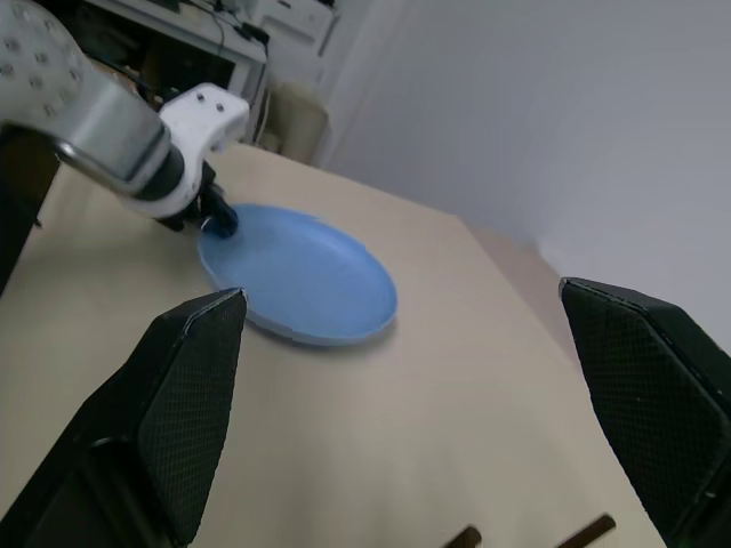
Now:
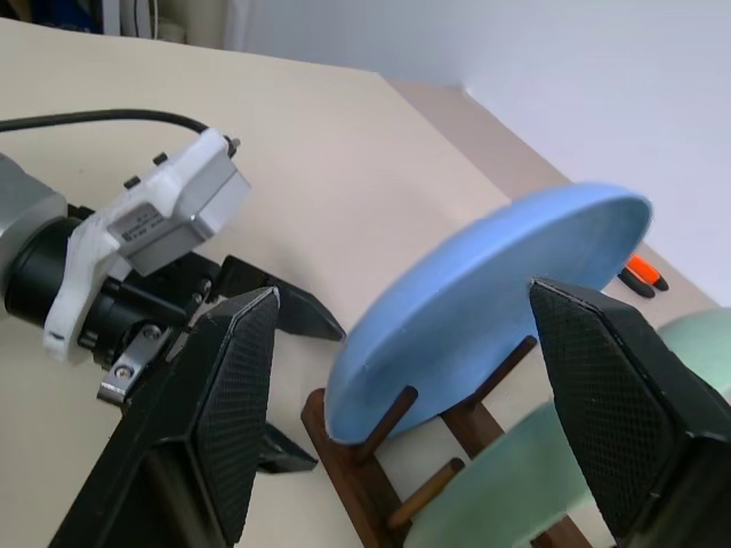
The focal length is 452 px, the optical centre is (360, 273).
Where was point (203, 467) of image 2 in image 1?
on the gripper
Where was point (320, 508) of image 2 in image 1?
out of view
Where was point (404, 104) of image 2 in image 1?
[481, 251]
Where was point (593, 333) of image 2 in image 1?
on the gripper
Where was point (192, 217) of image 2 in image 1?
moved
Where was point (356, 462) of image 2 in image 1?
out of view
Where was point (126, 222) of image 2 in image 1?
moved
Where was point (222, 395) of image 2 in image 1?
on the gripper
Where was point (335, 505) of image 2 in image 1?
out of view
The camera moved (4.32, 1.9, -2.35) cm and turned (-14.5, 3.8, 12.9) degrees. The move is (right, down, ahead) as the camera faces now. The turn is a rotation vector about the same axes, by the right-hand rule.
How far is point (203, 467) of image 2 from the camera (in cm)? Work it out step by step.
In image 1: it moves with the camera, so can't triangulate
Depth by eye ≈ 6.0 cm
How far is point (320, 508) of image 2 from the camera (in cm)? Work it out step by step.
In image 1: out of view, so can't triangulate
Depth by eye ≈ 24.5 cm
